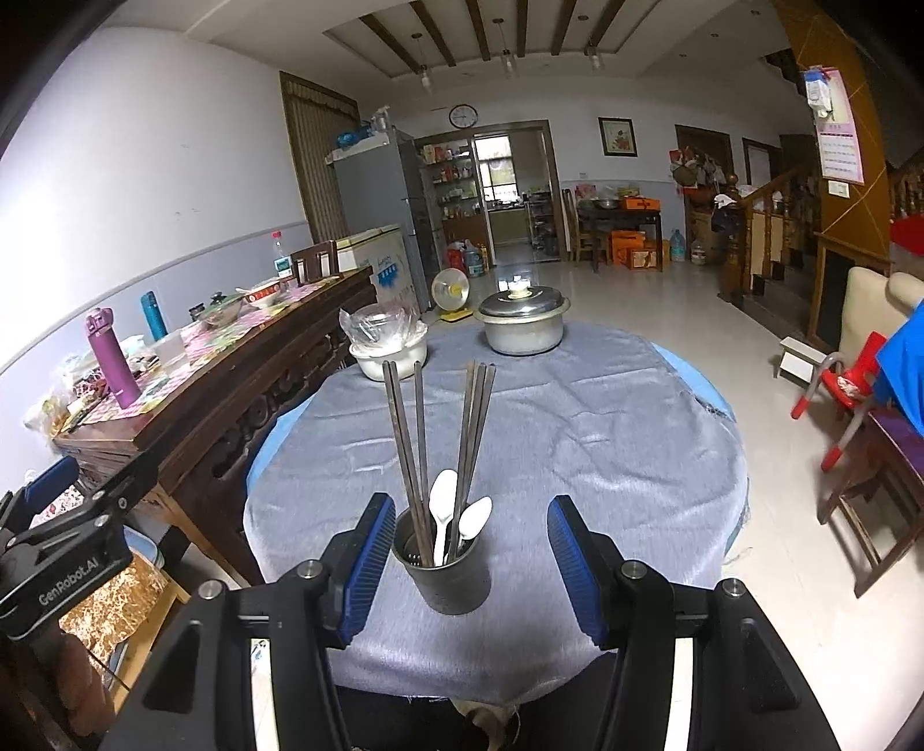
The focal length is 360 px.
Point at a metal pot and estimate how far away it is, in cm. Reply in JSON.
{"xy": [521, 319], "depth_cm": 71.4}
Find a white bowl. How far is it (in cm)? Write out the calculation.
Position in the image: (415, 350)
Edges: (359, 365), (426, 353)
Size in the image = √((426 - 359)² + (365 - 353)²) = 68 px
Physical size ≈ 15.4 cm
Depth = focal length × physical size / size in the image = 360 × 15.4 / 68 = 81.5 cm
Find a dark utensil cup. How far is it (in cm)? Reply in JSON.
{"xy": [454, 587], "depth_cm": 28.3}
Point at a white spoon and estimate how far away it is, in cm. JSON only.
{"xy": [473, 520], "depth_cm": 28.7}
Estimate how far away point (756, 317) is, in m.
2.147
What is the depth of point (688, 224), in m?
3.811
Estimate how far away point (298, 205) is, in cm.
219.4
